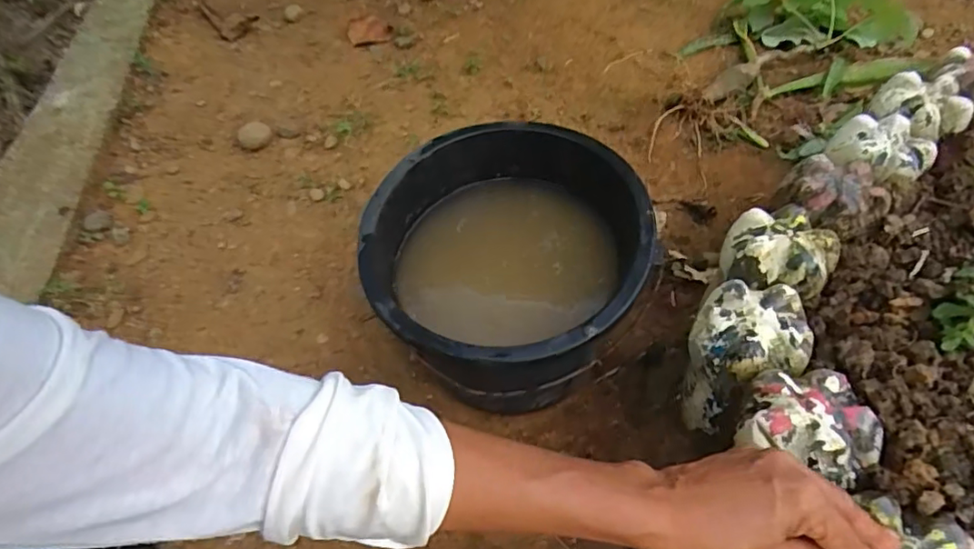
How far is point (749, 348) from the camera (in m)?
0.47
